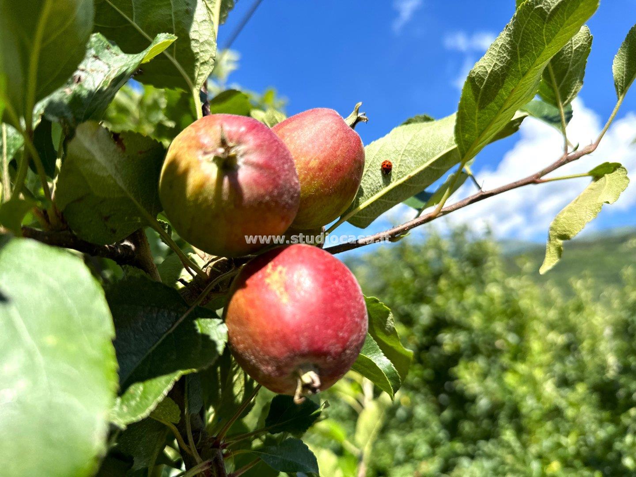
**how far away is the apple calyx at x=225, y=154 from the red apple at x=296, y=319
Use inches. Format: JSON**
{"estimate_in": 2.6}

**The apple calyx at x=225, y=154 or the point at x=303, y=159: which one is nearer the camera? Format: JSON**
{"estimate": "apple calyx at x=225, y=154"}

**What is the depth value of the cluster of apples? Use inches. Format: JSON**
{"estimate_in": 10.6}

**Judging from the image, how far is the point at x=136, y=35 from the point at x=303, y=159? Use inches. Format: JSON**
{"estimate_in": 4.3}

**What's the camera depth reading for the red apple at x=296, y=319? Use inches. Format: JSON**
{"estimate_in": 10.1}

